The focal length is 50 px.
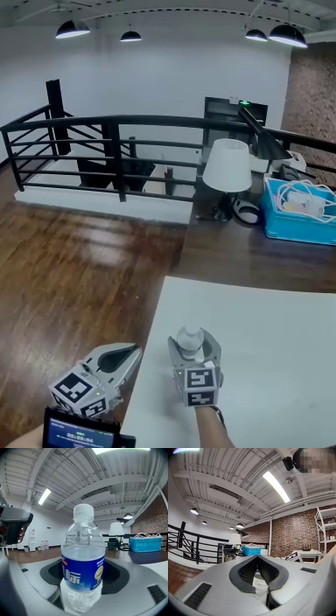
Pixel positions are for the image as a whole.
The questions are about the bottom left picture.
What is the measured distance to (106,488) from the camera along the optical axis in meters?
1.617

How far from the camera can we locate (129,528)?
3.371 metres

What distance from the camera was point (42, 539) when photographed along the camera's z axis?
2497 mm

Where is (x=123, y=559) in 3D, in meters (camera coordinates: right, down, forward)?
(0.334, 0.232, 0.324)

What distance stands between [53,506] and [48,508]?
41.6 cm

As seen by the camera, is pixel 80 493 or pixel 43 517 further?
pixel 43 517

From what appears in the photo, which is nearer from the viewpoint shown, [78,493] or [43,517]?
[78,493]

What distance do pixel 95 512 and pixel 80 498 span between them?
1.737 m

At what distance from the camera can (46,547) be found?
2.493 m

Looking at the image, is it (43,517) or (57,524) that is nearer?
(43,517)

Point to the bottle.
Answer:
(82, 559)

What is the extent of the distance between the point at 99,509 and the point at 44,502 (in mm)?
3766

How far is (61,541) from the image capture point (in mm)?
3565

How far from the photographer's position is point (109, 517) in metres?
4.063

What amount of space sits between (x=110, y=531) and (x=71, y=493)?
2.619m

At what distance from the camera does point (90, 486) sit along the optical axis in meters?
1.586

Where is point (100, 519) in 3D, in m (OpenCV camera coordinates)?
(1.537, -1.203, 4.400)

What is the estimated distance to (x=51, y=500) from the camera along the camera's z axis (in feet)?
7.755
